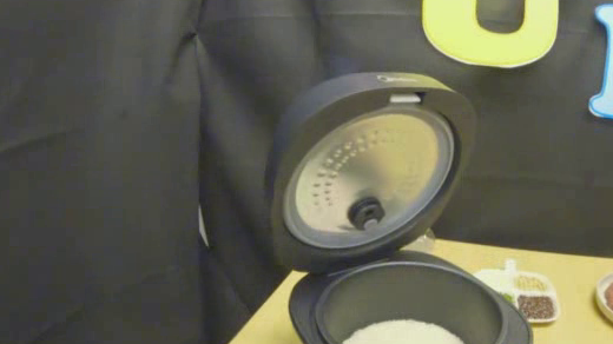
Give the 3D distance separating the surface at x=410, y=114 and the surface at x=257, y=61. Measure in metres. Looks like 0.637 m.
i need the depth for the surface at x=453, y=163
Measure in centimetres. I'd estimate 43.8 cm.
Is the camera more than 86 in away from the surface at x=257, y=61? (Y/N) N
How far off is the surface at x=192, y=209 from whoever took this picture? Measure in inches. Roughly 38.5 in from the viewpoint.
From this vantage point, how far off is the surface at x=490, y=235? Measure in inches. The surface at x=490, y=235 sits about 32.0 in away.
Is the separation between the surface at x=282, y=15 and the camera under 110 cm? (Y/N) Y
